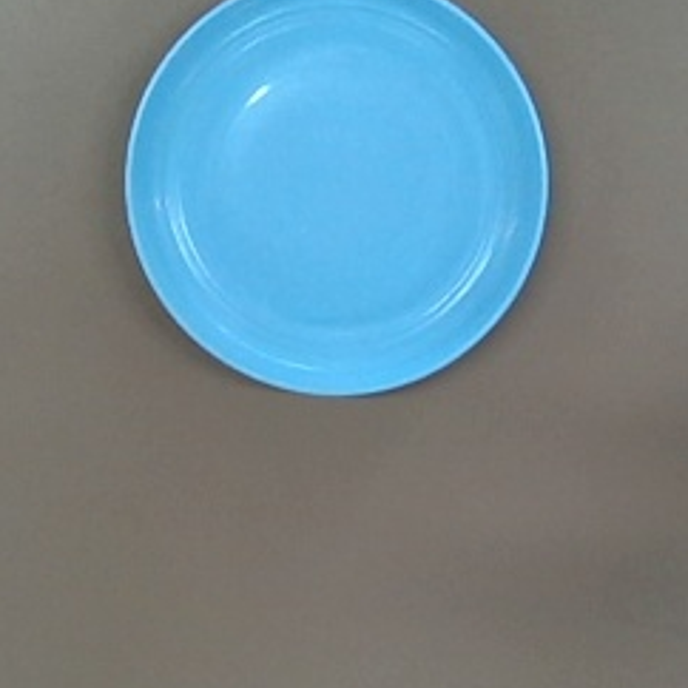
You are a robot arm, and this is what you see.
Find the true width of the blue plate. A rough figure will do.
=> 20 cm wide.
